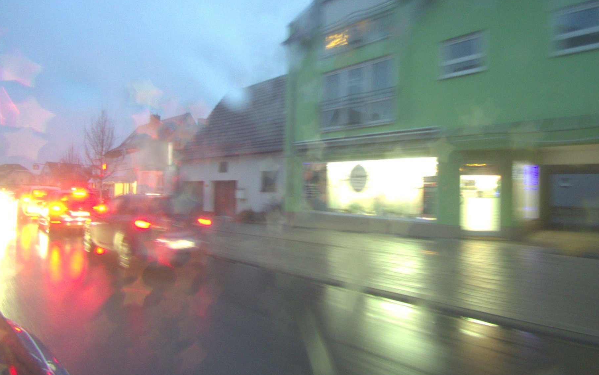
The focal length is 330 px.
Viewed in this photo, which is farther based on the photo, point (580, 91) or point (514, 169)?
point (514, 169)

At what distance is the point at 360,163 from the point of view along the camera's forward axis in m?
11.3

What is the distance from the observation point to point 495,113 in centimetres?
853

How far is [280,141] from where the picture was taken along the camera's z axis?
1598 centimetres

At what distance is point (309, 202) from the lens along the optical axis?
1283 cm

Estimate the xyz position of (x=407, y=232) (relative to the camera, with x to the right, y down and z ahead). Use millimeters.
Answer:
(3269, 1333, 10010)

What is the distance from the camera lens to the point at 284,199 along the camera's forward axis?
13703mm

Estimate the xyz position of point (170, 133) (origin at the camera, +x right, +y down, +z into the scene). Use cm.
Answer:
(-1837, -747, 4685)

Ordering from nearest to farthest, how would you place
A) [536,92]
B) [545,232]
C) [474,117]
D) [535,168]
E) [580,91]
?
[580,91]
[536,92]
[474,117]
[545,232]
[535,168]

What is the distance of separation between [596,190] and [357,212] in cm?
2081

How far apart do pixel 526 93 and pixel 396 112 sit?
3356 millimetres

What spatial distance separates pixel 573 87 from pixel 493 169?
8.73 feet

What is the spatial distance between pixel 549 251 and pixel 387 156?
4854 mm

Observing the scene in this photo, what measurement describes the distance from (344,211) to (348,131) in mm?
2788

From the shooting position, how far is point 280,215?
580 inches

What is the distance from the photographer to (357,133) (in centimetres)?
1124

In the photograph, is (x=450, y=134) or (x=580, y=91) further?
(x=450, y=134)

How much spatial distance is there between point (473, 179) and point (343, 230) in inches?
173

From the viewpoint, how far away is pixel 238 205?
17547mm

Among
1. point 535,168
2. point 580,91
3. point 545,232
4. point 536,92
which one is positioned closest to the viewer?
point 580,91

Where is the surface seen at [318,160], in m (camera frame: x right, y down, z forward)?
(0.71, -0.97, 12.54)

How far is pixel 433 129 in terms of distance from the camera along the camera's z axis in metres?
9.53

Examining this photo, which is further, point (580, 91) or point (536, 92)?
point (536, 92)
